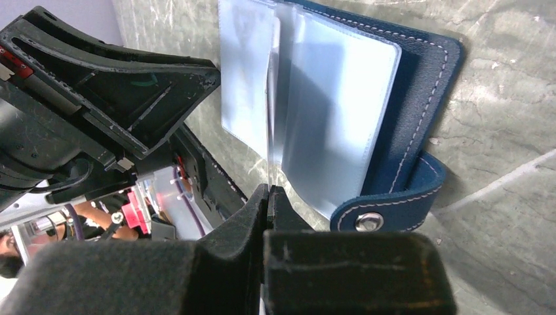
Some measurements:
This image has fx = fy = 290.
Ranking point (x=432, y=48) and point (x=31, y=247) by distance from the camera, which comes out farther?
point (x=31, y=247)
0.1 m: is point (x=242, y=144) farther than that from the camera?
yes
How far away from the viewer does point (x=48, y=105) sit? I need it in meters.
0.164 m
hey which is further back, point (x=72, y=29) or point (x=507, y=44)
point (x=72, y=29)
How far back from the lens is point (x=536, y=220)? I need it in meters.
0.088 m
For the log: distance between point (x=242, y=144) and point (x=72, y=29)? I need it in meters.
0.143 m
